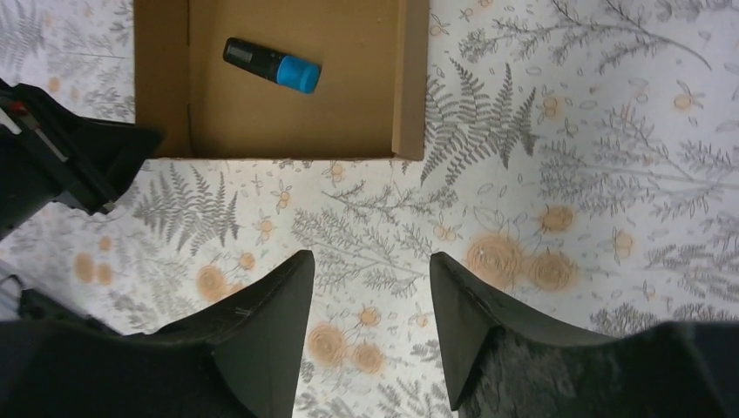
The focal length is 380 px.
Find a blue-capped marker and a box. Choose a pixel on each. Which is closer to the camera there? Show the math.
Blue-capped marker: pixel (270, 64), depth: about 33.8 cm
Box: pixel (229, 115), depth: about 37.8 cm
Comparison: 33.8 < 37.8
Closer: blue-capped marker
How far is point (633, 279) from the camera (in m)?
0.257
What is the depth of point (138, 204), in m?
0.436
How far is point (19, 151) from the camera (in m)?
0.246
